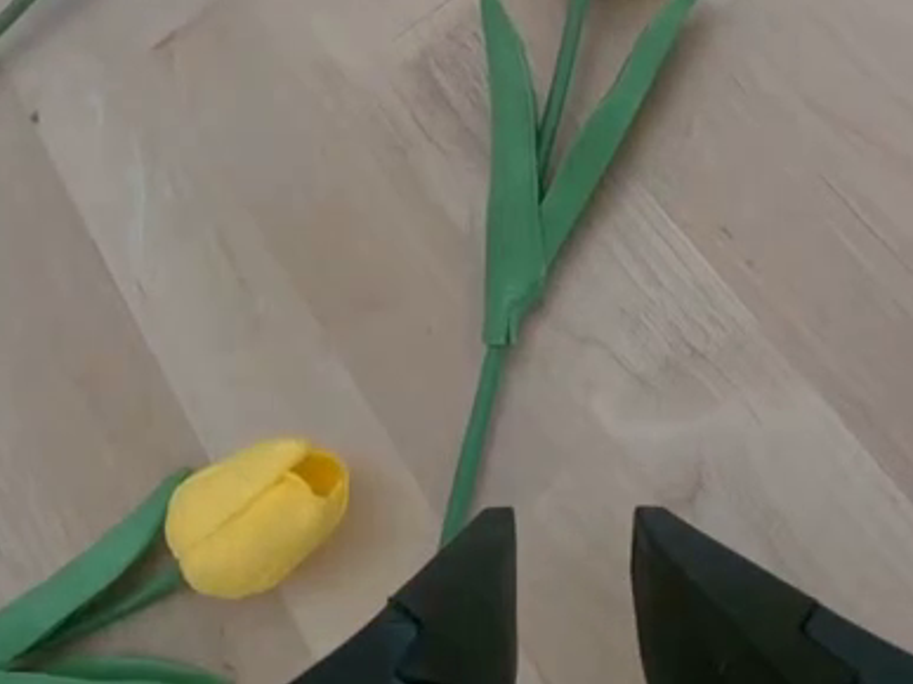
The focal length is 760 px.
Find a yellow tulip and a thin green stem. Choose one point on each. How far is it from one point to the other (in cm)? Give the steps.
Yellow tulip: at (260, 505), depth ≈ 16.9 cm
Thin green stem: at (565, 60), depth ≈ 21.1 cm
Gap across the image ≈ 13.8 cm
Depth gap = 21.1 − 16.9 = 4.2 cm
Distance = √(gap across the image² + depth gap²) = √(13.8² + 4.2²) = 14.4 cm
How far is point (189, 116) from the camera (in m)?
0.24
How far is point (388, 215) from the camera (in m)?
0.22
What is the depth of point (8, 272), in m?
0.24
